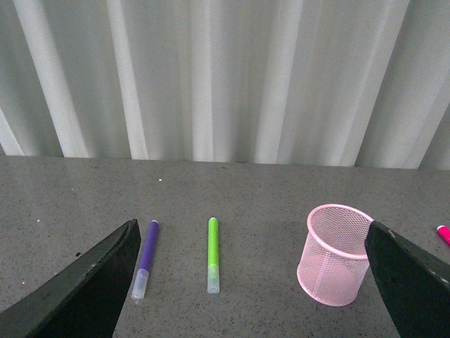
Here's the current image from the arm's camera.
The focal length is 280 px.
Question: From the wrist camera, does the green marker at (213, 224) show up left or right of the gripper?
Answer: left

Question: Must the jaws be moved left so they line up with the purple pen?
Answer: yes

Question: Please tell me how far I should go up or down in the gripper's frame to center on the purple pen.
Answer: down 23.6 centimeters

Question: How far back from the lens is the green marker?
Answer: 46.0 centimeters

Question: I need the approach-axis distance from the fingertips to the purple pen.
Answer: 17.1 centimeters

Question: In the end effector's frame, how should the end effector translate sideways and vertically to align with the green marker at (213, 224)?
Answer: left 2.8 centimeters; down 23.4 centimeters

